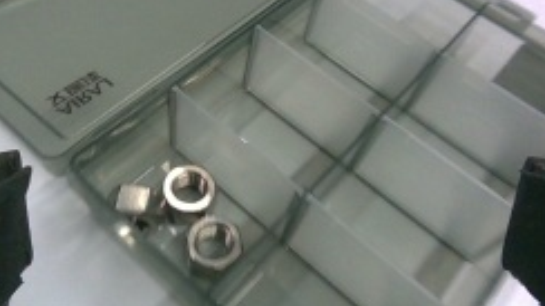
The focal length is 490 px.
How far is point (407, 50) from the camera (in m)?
0.22
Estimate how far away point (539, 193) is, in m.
0.08
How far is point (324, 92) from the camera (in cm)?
19.9
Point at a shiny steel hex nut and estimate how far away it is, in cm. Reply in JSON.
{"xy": [213, 231], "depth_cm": 19.2}
